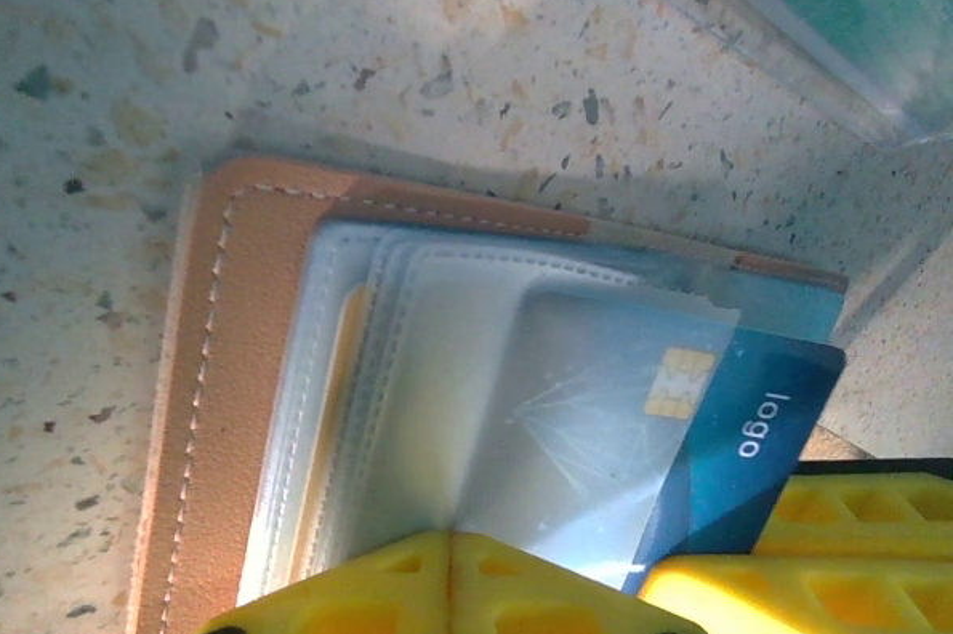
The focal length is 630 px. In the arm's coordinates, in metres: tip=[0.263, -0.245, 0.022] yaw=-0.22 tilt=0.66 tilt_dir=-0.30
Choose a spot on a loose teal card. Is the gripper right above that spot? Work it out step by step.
Loose teal card: at (849, 20)
Where the gripper would land: (400, 514)
Error right in the picture: about 0.076 m
Error up in the picture: about 0.070 m
Picture right, in the arm's axes = (cos(yaw), sin(yaw)) = (cos(-0.22), sin(-0.22)) = (0.976, -0.218)
Picture up, in the arm's axes = (-sin(yaw), cos(yaw)) = (0.218, 0.976)
Move = error right * picture right + error up * picture up = 0.076 * (0.976, -0.218) + 0.070 * (0.218, 0.976) = (0.089, 0.052) m
Target = tip + move = (0.263, -0.245) + (0.089, 0.052) = (0.352, -0.193) m
Length of the move = sqrt(0.089^2 + 0.052^2) = 0.103 m
Lined up (within 0.02 m)? 0.103 >= 0.02, so no
